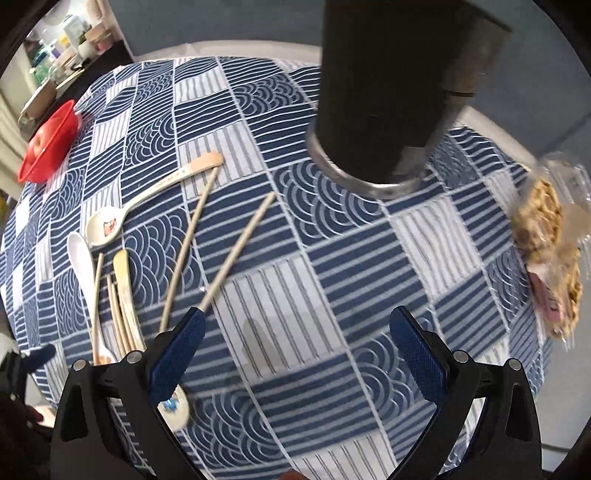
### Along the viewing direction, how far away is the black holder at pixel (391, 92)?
90 mm

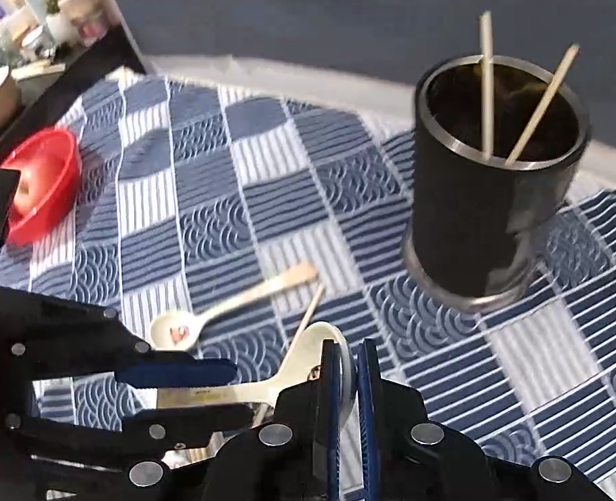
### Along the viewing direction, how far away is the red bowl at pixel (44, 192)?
420 mm

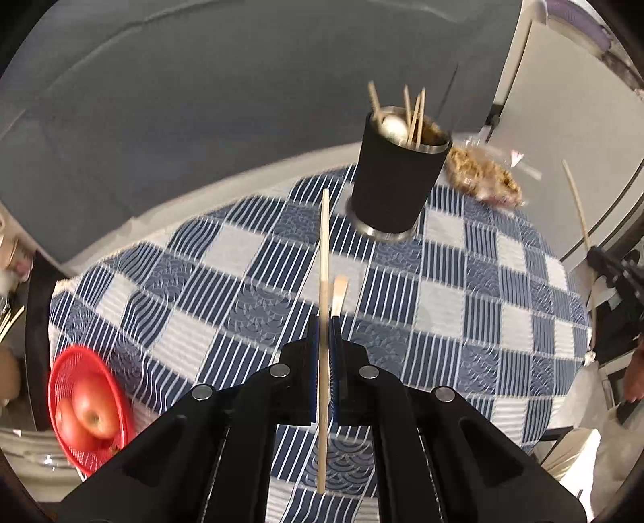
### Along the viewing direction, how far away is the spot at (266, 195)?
394 mm

